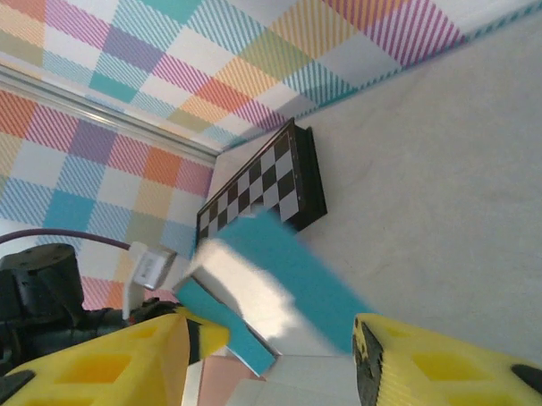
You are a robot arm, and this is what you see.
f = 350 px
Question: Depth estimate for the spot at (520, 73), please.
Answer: 34.6 cm

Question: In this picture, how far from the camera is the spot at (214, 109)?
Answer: 73.2 cm

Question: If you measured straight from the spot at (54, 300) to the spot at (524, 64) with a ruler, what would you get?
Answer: 51.0 cm

